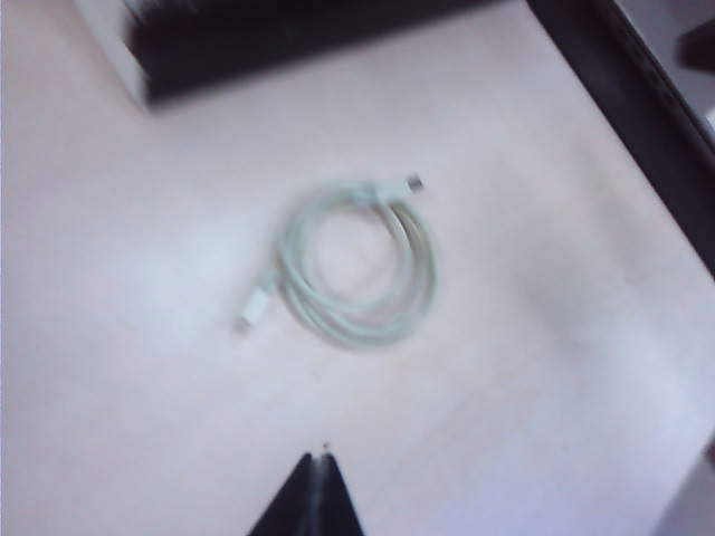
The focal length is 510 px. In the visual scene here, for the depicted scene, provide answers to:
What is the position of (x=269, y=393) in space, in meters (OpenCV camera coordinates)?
(-0.040, 0.052, 0.210)

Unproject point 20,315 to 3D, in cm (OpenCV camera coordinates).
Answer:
(-12.4, 1.7, 18.3)

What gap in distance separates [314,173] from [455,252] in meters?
0.086

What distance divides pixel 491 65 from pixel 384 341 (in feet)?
0.662

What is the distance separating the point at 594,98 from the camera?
1.192 ft

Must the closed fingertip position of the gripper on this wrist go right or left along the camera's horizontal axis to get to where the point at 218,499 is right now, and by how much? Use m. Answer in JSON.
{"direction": "left", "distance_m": 0.046}

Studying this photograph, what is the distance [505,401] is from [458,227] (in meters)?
0.095

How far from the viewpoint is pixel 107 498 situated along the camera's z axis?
0.580 ft

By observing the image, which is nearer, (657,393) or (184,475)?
(184,475)

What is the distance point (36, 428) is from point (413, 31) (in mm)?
279

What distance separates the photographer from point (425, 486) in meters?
0.227

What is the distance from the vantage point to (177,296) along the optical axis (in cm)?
20.7

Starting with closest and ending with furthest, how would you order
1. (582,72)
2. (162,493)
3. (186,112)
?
(162,493) < (186,112) < (582,72)

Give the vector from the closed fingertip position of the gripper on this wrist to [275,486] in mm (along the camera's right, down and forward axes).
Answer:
(-27, 48, 106)

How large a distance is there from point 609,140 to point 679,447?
8.05 inches

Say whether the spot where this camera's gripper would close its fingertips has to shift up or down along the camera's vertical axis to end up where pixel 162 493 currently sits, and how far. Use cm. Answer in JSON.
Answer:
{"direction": "down", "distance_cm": 4.3}

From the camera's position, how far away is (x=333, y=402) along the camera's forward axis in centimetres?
22.0

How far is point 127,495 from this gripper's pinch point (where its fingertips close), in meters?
0.121

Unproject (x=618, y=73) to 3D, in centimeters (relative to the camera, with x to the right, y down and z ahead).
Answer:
(18.6, -14.6, 37.8)

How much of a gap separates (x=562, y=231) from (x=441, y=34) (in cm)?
14.4

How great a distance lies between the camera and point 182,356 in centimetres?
20.1

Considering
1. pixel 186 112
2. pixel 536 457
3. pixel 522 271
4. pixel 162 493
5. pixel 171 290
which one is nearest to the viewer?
pixel 162 493

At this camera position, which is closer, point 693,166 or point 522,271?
point 522,271

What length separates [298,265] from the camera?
0.233m

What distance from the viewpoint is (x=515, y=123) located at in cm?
32.3

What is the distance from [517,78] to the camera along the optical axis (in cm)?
33.7

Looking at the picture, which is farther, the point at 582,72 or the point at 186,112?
the point at 582,72
